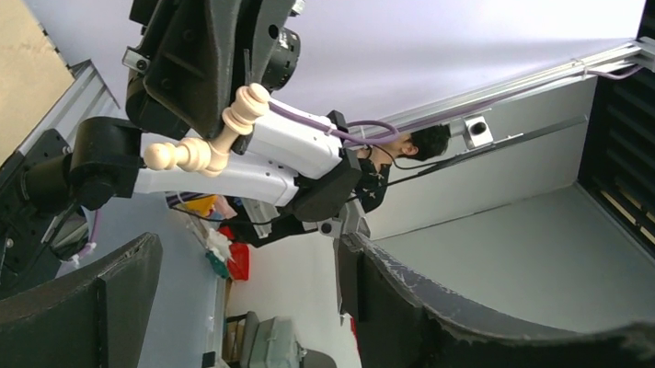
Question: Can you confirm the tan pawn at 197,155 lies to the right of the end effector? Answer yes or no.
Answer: No.

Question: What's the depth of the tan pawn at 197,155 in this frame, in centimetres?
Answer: ~17.1 cm.

